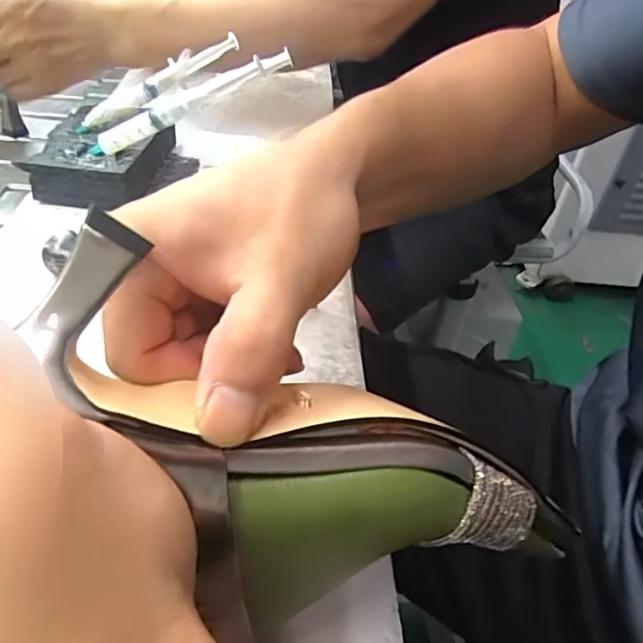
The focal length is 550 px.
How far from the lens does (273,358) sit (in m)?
0.165

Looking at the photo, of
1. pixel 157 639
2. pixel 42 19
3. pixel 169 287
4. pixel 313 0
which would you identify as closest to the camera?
pixel 157 639

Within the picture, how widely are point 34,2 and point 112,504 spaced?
0.480 m

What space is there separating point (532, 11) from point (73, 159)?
1.945 ft

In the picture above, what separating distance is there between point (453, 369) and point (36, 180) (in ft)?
1.249

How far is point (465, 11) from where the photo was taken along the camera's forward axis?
0.618 metres

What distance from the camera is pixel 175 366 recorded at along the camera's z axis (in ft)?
0.645

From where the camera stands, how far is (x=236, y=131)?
1.837ft

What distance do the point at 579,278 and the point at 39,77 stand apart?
1534 millimetres

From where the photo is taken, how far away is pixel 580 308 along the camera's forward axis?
5.280 ft

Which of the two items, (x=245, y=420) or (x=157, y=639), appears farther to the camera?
(x=245, y=420)

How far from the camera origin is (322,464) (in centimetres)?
17.4

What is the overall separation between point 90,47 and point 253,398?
0.453 meters

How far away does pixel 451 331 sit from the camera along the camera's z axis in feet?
3.617

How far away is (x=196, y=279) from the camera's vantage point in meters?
0.188

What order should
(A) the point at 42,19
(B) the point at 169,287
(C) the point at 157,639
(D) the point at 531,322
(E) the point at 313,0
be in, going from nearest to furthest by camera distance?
(C) the point at 157,639
(B) the point at 169,287
(A) the point at 42,19
(E) the point at 313,0
(D) the point at 531,322

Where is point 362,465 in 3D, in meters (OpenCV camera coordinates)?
(0.013, 0.045, 0.177)

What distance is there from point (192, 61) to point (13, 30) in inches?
5.78

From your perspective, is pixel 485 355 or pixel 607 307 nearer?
pixel 485 355

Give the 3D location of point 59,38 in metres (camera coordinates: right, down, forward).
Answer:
(-0.228, -0.247, 0.459)

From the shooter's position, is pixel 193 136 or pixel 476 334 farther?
pixel 476 334

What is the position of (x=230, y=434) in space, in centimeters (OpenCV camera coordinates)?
(-2.7, 3.2, 16.1)

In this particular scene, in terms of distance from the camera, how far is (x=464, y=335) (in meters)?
1.112
